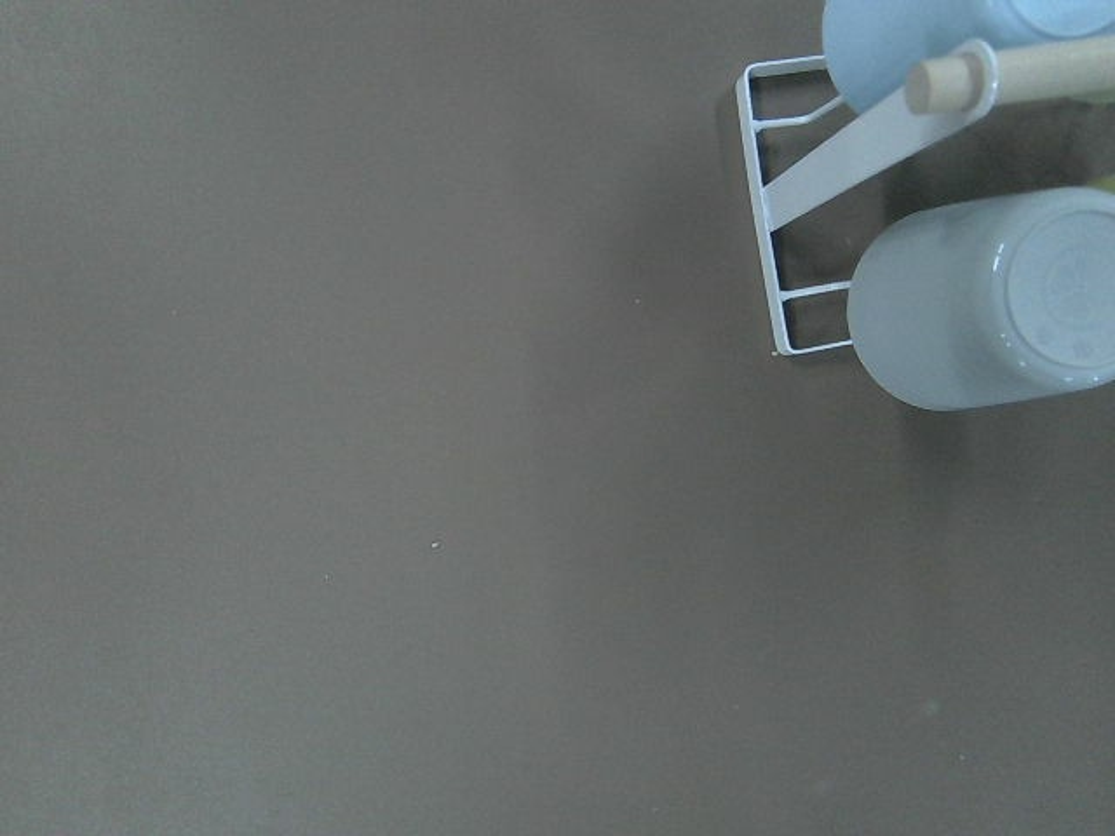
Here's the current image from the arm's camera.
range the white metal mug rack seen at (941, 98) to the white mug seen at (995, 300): 2 inches
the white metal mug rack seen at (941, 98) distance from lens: 8 inches
